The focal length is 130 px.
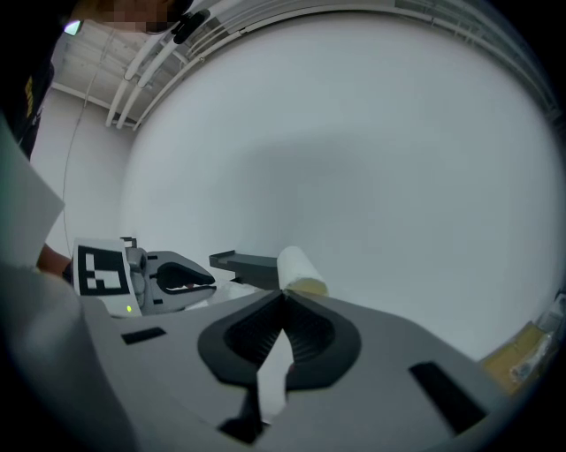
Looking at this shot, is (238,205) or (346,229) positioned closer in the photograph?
(346,229)

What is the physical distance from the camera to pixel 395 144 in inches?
8.48

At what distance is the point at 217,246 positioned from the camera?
0.361 m

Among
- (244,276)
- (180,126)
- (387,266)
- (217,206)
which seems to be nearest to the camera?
(387,266)

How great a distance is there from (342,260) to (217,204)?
35.6cm

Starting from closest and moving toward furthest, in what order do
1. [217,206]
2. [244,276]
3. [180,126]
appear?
[244,276] < [217,206] < [180,126]

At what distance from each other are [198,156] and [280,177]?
1.169ft

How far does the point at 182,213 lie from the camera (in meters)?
0.429

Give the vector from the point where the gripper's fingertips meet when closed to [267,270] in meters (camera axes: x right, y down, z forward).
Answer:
(-0.018, 0.022, 0.097)

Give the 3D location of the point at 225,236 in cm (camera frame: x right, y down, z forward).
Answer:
(-15.8, 3.5, 35.0)

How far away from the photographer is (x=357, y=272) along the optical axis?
0.240m

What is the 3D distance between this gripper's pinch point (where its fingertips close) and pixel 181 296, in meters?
0.143

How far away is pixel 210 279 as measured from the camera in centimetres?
19.5

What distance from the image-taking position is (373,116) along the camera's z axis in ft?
0.753

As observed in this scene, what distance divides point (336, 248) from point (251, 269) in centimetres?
16.9

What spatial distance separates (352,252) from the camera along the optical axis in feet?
0.807

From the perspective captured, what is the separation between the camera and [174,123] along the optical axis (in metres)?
0.544

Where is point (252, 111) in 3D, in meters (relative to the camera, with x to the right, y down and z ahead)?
(-0.097, -0.356, 0.343)

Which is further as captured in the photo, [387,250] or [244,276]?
[244,276]

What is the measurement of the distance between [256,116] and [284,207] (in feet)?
0.990

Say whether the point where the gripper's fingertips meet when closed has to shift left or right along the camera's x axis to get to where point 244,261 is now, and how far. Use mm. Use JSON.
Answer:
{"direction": "left", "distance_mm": 63}

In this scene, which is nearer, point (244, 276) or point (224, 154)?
point (244, 276)

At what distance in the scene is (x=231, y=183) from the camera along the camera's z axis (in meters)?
0.351

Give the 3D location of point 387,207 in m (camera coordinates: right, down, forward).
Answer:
(0.208, -0.031, 0.224)

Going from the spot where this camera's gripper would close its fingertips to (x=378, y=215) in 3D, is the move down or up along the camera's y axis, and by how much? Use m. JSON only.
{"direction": "up", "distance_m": 0.069}

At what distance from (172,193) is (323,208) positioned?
1.945 feet

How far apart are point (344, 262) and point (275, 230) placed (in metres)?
0.164
